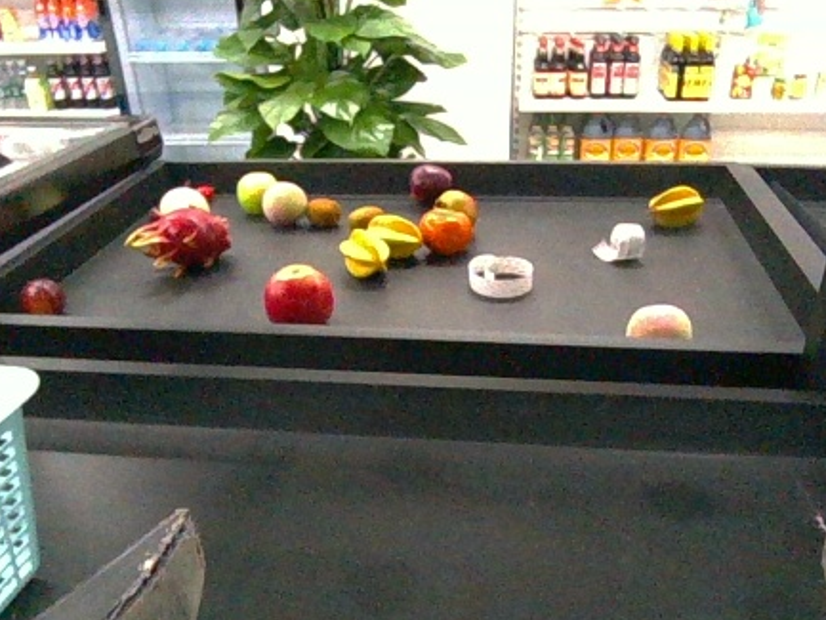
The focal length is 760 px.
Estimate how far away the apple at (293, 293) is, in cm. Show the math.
Physical size ≈ 9.3 cm
Edges: (264, 293), (332, 293)
Size in pixels = 332 - 264 = 68 px
Depth = focal length * physical size / size in pixels = 760 * 9.3 / 68 = 103.9 cm
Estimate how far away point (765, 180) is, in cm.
150.6
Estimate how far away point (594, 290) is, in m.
1.16
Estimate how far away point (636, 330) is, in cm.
97.3
